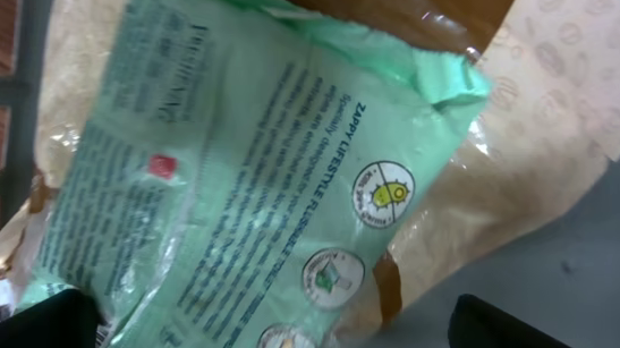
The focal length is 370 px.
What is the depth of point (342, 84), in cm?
6.9
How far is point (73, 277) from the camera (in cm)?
8.8
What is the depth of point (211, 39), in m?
0.072
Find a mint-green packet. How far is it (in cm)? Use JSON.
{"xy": [279, 124], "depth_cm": 7.2}
